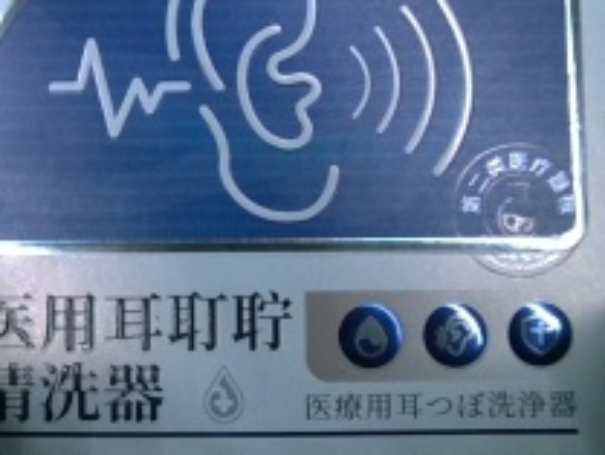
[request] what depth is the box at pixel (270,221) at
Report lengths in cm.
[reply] 7.3 cm.
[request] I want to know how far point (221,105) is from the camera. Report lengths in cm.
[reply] 7.3 cm.
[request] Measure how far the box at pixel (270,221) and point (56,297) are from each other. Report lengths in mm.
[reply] 26 mm.
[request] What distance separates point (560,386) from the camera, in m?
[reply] 0.077 m.
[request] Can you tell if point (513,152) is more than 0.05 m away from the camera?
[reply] Yes.
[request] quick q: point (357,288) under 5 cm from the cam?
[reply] No.
